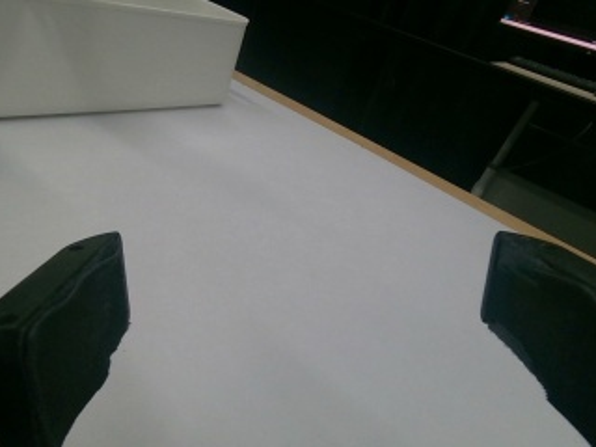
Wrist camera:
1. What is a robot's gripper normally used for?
Grasping and holding objects.
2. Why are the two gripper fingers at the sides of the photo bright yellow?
They aren't yellow; they're dark, nearly black.
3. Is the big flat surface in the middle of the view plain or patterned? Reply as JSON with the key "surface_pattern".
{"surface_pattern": "plain"}
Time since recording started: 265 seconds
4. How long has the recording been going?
265 seconds
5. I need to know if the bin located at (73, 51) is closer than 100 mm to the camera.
no
